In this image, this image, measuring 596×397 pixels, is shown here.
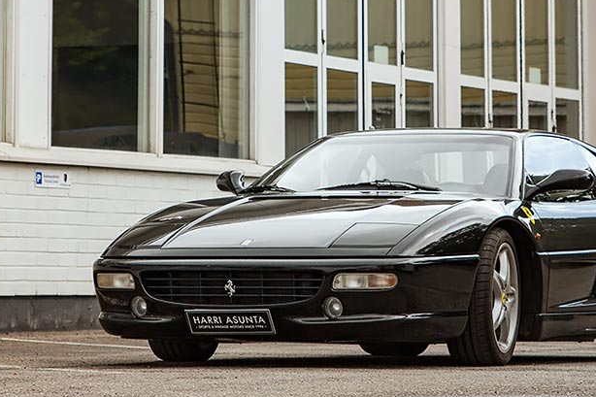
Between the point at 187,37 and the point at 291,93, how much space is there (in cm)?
173

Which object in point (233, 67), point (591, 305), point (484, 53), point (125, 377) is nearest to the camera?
point (125, 377)

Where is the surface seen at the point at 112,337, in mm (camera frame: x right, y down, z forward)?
(-1476, 1101, 14721)

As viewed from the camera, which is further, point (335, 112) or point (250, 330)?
point (335, 112)

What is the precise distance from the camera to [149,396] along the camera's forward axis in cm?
715

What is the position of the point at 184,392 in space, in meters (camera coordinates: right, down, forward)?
(-0.45, 0.77, 7.34)

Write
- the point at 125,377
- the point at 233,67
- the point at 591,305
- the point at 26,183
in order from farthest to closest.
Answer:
the point at 233,67, the point at 26,183, the point at 591,305, the point at 125,377

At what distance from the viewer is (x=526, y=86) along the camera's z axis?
2306 centimetres

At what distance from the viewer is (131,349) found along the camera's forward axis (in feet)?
39.3

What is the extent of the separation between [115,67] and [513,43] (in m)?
7.72

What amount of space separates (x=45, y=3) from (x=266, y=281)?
7.13m

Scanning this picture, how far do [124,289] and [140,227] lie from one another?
47 centimetres

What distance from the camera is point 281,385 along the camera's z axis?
7687mm

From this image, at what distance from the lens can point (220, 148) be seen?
705 inches

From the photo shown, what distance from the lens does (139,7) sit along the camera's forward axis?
1676 centimetres

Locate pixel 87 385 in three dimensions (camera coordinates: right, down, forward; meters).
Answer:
(-0.88, 0.79, 7.80)

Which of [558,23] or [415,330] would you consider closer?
[415,330]

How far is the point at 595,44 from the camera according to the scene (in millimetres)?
24136

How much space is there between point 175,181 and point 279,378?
29.4 ft

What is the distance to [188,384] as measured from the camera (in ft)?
25.7

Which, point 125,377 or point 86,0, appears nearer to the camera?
point 125,377

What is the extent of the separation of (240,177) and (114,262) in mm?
1439

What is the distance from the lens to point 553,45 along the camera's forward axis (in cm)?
2365
